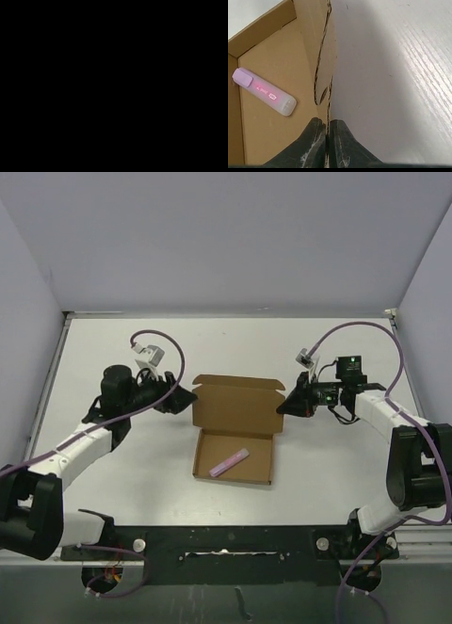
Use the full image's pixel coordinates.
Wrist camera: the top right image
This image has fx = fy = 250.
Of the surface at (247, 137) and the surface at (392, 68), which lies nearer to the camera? the surface at (392, 68)
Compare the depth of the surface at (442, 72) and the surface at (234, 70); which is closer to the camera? the surface at (442, 72)
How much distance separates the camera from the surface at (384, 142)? 9.7 in
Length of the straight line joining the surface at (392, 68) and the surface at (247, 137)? 7.8 in
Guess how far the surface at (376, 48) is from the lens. 11.0 in
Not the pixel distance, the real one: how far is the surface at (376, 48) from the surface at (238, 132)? 7.9 in
